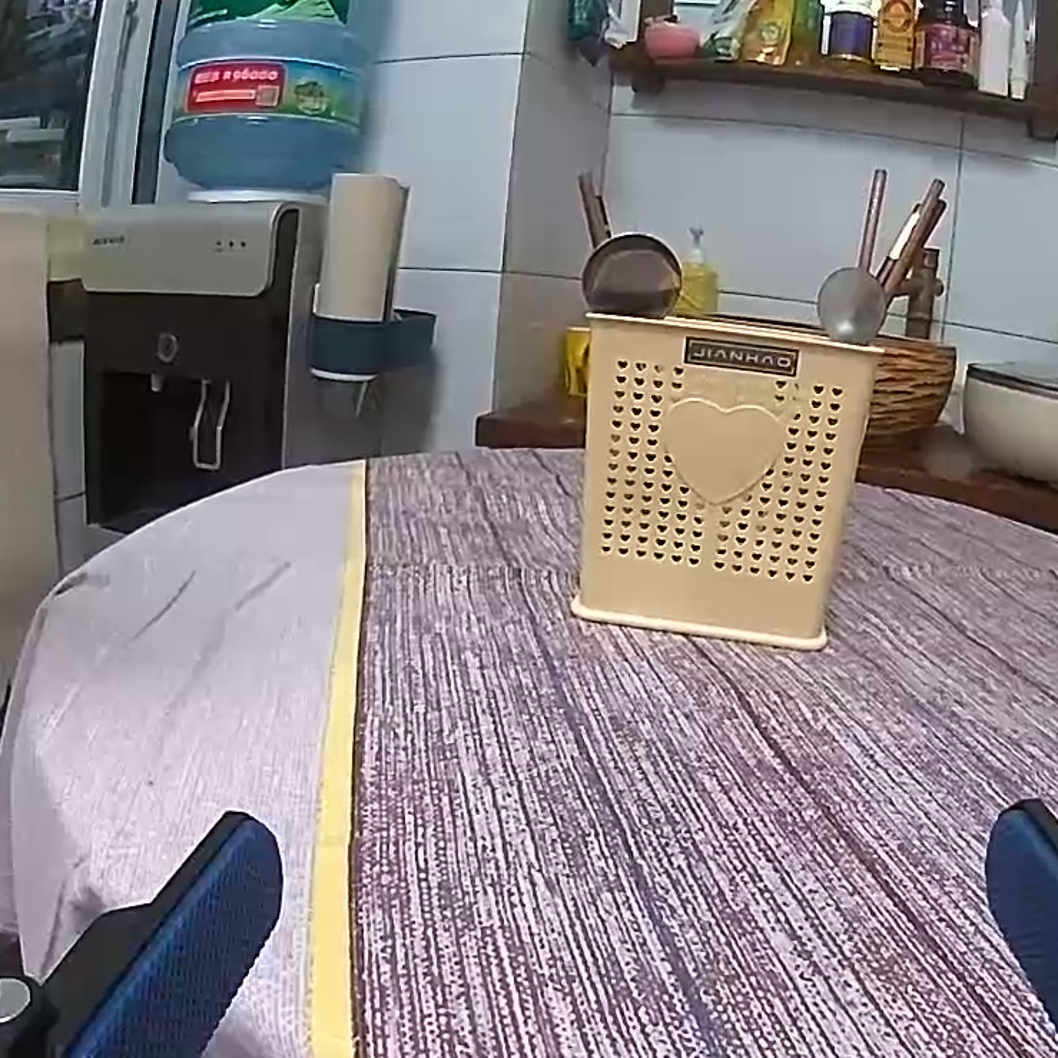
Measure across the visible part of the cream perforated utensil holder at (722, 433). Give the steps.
Physical size ≈ 13.0 cm
Edges: (586, 460), (851, 494)
Apparent size = √((851 − 586)² + (494 − 460)²) = 267 px
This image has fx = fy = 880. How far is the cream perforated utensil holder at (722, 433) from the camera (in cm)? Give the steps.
Depth = focal length × physical size / apparent size = 880 × 13.0 / 267 = 42.8 cm
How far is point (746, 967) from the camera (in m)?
0.22
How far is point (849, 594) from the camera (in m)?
0.52
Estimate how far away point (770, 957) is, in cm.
22.1
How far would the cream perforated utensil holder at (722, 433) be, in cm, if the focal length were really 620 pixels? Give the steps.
Depth = focal length × physical size / apparent size = 620 × 13.0 / 267 = 30.2 cm
